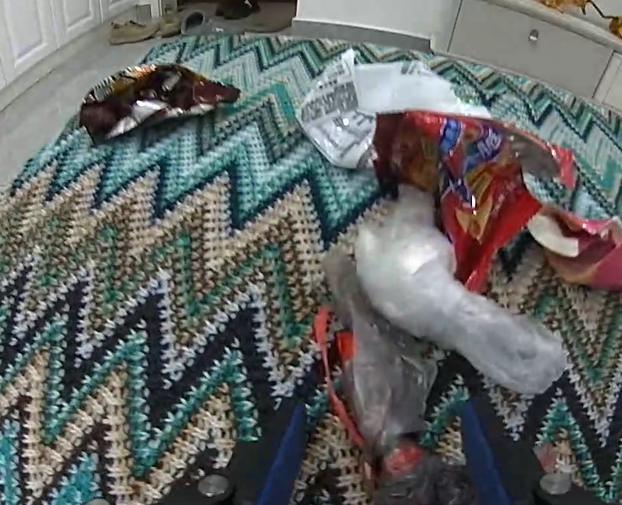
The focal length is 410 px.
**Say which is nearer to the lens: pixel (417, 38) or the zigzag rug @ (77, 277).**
zigzag rug @ (77, 277)

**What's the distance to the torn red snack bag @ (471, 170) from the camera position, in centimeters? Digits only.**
14.0

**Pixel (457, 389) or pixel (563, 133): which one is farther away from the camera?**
pixel (563, 133)

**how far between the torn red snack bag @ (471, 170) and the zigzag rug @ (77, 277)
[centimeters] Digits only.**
16.9

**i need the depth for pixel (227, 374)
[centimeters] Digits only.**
13.6

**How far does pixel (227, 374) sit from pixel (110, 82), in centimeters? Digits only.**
19.7

